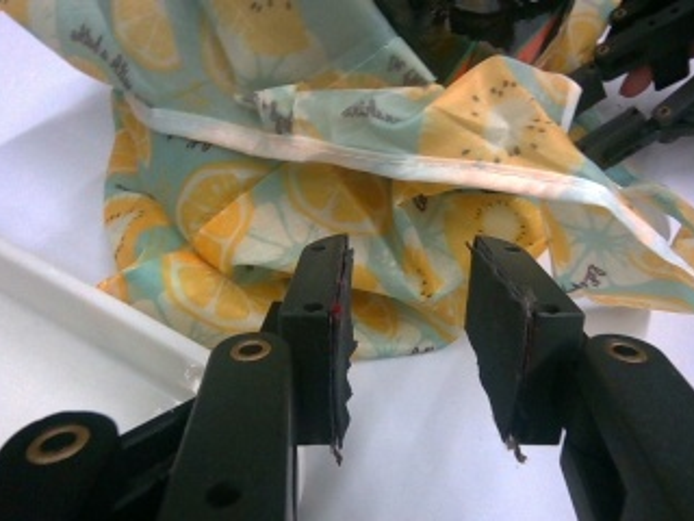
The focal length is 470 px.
> Compare the depth of the spot at 606,428 and the spot at 421,205; which is closer to the camera?
[A] the spot at 421,205
[B] the spot at 606,428
B
> What's the distance between the spot at 606,428 and the spot at 410,252?
[A] 47.6 centimeters
[B] 16.5 centimeters
[C] 28.0 centimeters
[D] 9.7 centimeters
D
> Let me know the depth of the spot at 289,480.
[A] 9.3 centimeters
[B] 2.9 centimeters
[C] 5.2 centimeters
C
> please estimate depth for the spot at 27,281
[A] 15.5 centimeters
[B] 30.6 centimeters
[C] 60.5 centimeters
A
> What distance separates the spot at 410,252 from the camera?
[A] 31.0 centimeters
[B] 15.3 centimeters
B
